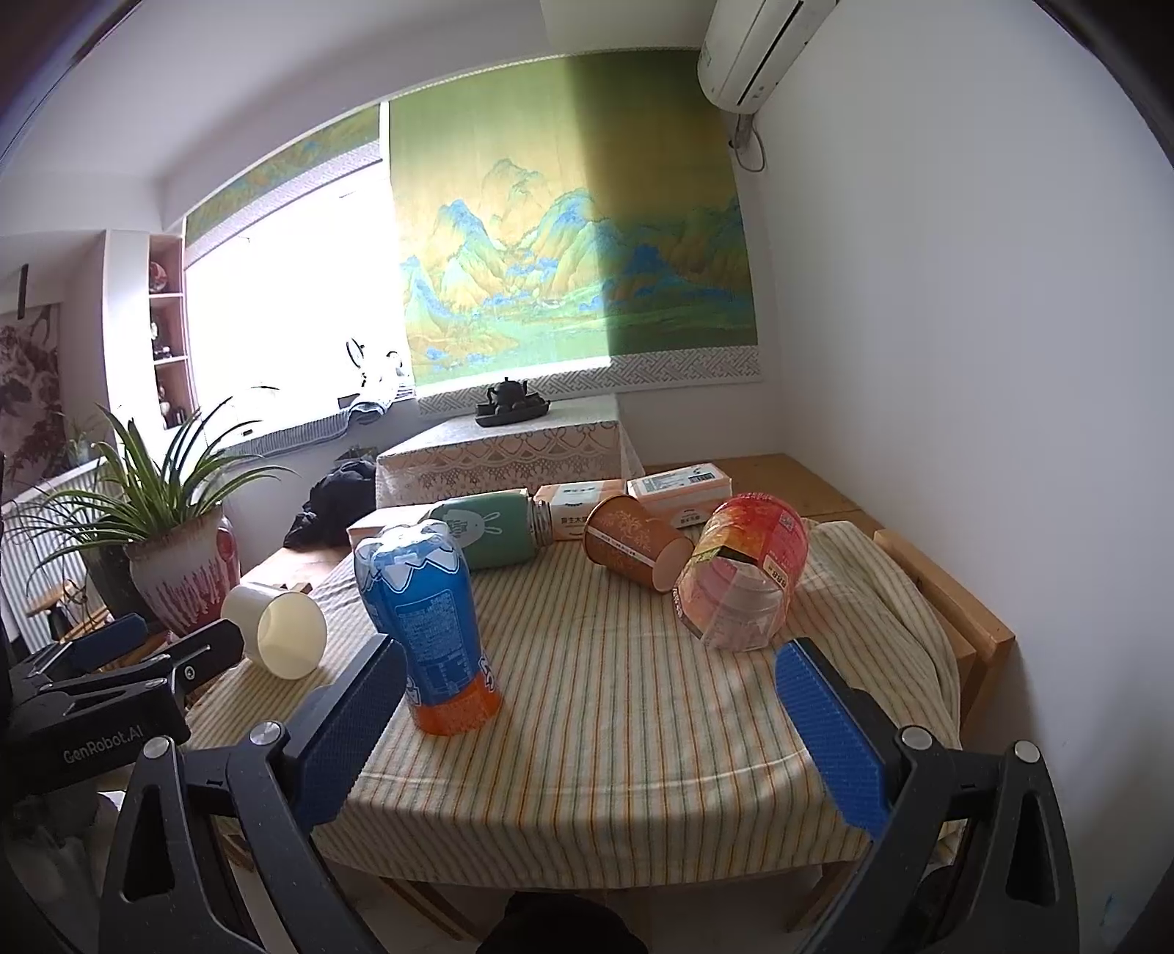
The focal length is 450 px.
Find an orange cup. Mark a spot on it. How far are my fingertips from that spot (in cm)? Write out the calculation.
Where the fingertips would meet: pixel (593, 634), depth ≈ 12.9 cm
Orange cup: pixel (629, 541), depth ≈ 38.4 cm
Forward = object depth − fingertip depth = 38.4 − 12.9 = 25.5 cm
Right of the fingertips ≈ 3.3 cm
Down from the fingertips ≈ -0.9 cm
Distance = √(forward² + right² + down²) = √(25.5² + 3.3² + (-0.9)²) = 25.7 cm
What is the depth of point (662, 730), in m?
0.241
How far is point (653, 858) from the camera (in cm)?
18.9
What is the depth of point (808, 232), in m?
1.180
